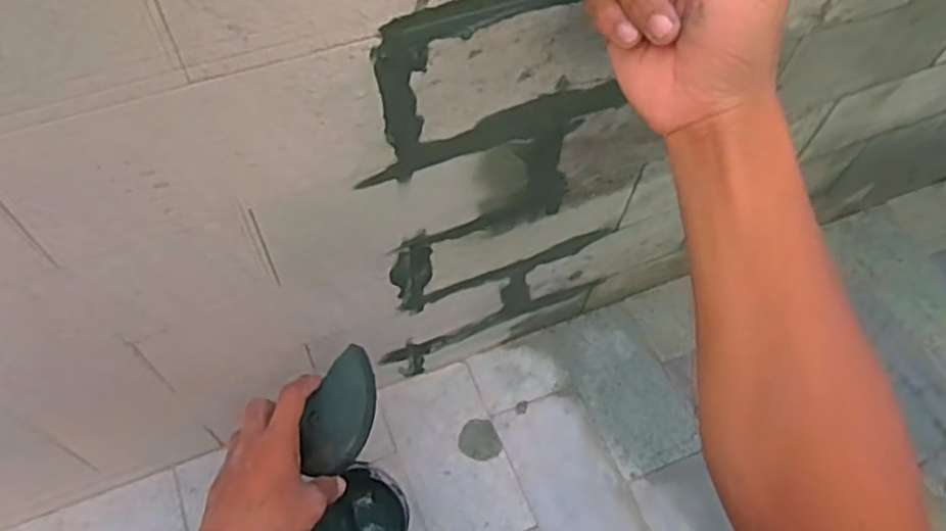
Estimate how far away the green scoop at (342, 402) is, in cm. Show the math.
Opposite edges: (356, 344), (315, 477)
Actual size ≈ 11.0 cm
Size in pixels = √((356 − 315)² + (477 − 344)²) = 139 px
Focal length ≈ 710 px
Depth = focal length × actual size / size in pixels = 710 × 11.0 / 139 = 56.2 cm
